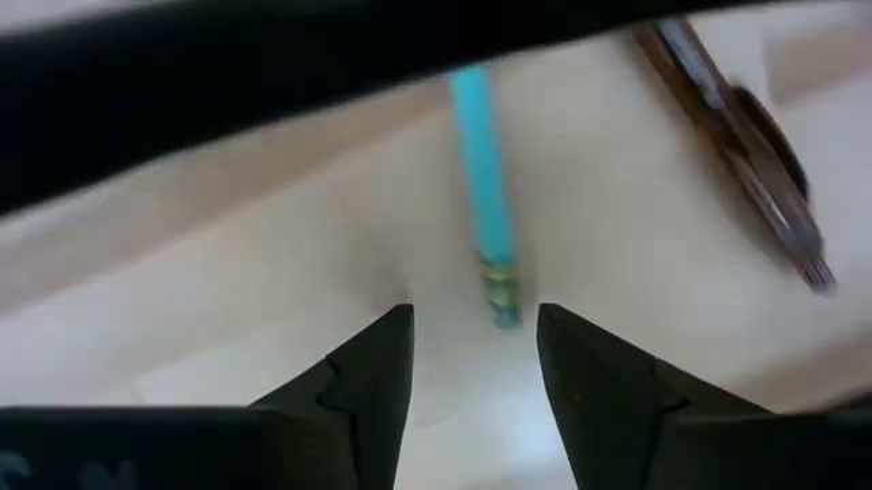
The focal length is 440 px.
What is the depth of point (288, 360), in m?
0.116
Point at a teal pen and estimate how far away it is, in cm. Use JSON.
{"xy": [470, 86], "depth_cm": 9.4}
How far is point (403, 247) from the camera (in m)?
0.107
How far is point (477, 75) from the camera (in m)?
0.093
